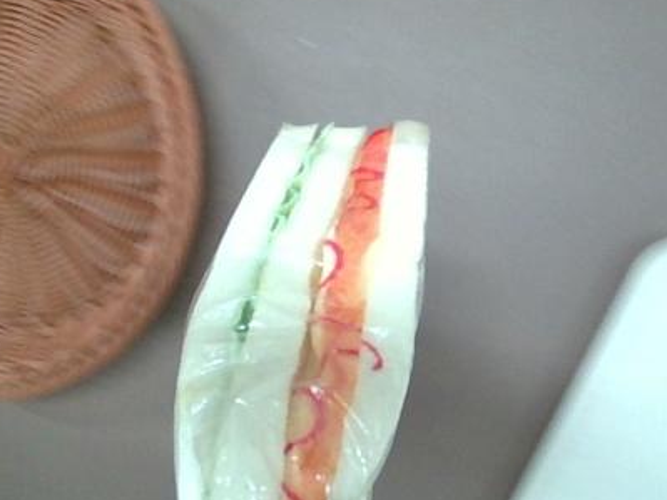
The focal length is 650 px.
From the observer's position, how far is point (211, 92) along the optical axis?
417 mm

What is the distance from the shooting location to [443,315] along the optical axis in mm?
412

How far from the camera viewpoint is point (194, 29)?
0.416 meters

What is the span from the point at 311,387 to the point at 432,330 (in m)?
0.288

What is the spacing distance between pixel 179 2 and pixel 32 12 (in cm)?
9.2

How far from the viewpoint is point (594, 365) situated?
1.310ft

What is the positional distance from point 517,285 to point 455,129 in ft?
0.339

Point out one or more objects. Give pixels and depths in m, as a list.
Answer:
- sandwich (296, 397): 0.133 m

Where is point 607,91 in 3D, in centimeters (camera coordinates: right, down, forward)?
(16.2, -9.3, 39.4)

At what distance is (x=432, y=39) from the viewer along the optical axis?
403 mm

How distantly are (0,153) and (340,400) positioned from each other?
14.73 inches

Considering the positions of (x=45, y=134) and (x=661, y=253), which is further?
(x=45, y=134)

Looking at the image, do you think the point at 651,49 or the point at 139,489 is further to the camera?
the point at 139,489

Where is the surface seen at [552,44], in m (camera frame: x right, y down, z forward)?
(0.129, -0.121, 0.396)

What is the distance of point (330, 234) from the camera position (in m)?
0.155

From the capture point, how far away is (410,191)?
0.163 m

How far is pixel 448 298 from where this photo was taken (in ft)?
1.349

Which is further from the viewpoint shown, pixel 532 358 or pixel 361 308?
pixel 532 358
